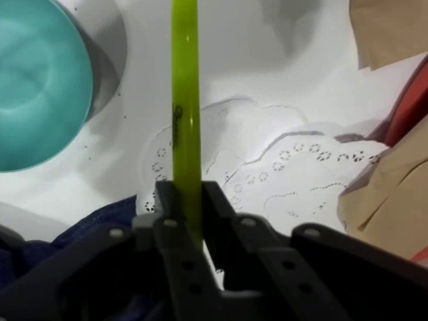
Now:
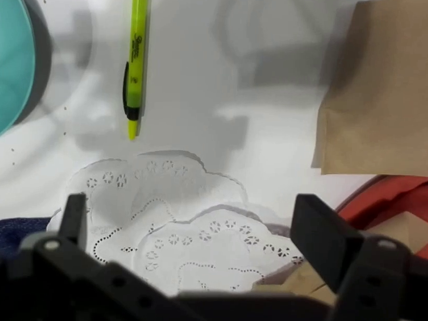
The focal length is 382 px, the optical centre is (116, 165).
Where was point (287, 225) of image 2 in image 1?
[353, 132]
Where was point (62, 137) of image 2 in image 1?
[124, 120]
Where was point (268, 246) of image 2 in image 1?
[342, 155]
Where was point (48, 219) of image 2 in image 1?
[133, 197]
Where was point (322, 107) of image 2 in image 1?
[351, 9]
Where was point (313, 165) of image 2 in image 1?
[360, 67]
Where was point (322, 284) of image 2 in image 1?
[407, 172]
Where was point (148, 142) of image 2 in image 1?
[200, 99]
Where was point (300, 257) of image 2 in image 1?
[376, 156]
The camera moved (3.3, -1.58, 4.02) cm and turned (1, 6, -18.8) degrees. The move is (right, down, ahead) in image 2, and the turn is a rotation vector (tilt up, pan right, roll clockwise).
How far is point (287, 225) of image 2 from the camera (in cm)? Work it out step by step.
Same point in image 1: (353, 132)
Lens distortion: small
Corrected for the turn = (353, 132) rotated by (-1, -6, 18.8) degrees = (299, 208)
Parallax in y = 208 - 225 = -17 px
Pixels from centre = 208 - 165 = 43 px
Depth = (focal length · move down - pixels from centre · move ahead) / parallax = (382 · (-1.58) - 43 · 4.02) / (-17) = (-603.56 - 172.86) / (-17) = -776.42 / (-17) = 45.7 cm
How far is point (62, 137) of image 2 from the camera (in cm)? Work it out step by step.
Same point in image 1: (124, 120)
Lens distortion: small
Corrected for the turn = (124, 120) rotated by (-1, -6, 18.8) degrees = (98, 125)
Parallax in x = 98 - 62 = 36 px
Pixels from centre = 98 - 116 = -18 px
Depth = (focal length · move right - pixels from centre · move ahead) / parallax = (382 · 3.3 - (-18) · 4.02) / 36 = (1260.6 - (-72.36)) / 36 = 1332.96 / 36 = 37.0 cm
